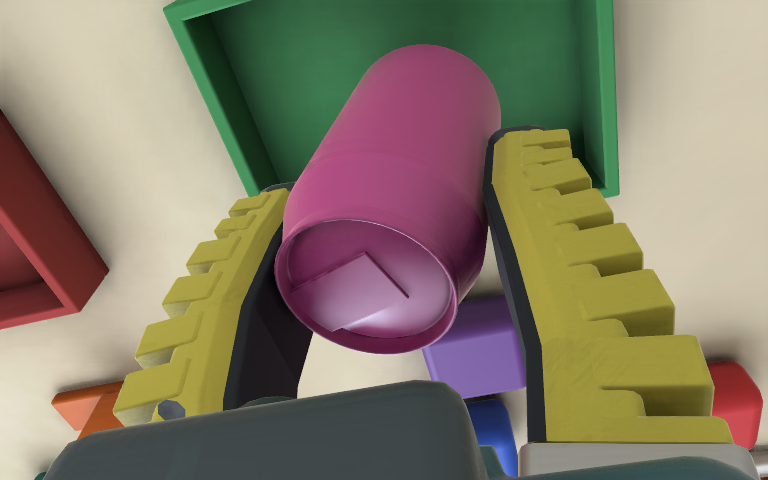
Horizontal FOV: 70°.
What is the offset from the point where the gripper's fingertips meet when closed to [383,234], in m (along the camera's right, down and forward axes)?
(-0.005, 0.006, -0.039)

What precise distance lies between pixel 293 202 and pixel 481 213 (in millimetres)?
40

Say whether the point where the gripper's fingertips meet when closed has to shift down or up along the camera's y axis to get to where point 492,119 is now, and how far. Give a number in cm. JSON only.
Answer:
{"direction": "up", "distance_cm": 2.5}

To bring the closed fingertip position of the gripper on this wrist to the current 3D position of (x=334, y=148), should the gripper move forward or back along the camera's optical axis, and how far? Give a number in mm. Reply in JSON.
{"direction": "back", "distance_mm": 28}

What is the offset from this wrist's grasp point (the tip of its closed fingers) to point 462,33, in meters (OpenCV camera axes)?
(0.022, -0.065, 0.047)

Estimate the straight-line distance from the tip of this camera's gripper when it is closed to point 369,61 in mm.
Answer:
78

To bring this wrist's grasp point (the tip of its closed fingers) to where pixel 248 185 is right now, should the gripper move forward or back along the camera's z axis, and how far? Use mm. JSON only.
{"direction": "forward", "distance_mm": 52}

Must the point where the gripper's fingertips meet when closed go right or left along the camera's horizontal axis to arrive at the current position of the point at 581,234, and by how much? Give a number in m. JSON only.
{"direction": "right", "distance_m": 0.029}

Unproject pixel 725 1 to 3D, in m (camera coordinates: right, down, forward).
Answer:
(0.117, -0.082, 0.187)

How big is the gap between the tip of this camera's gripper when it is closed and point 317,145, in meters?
0.082

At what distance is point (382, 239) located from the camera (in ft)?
0.340

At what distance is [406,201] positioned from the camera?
0.102 meters

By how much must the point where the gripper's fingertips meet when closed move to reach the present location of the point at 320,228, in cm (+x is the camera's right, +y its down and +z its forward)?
(-1.7, 0.5, -3.7)

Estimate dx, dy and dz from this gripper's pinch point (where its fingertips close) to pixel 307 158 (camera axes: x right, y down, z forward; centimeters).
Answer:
(-3.5, -2.5, 7.3)

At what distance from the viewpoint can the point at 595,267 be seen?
0.285ft

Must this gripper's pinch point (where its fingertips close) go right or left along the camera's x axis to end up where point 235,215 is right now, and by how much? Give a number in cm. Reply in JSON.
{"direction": "left", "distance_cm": 4.2}

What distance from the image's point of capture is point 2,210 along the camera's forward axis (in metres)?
0.202

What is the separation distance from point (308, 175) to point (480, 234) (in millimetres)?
38

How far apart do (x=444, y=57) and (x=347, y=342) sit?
0.266 ft

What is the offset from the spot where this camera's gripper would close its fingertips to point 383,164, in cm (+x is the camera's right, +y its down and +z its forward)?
(-0.5, -0.8, -3.6)
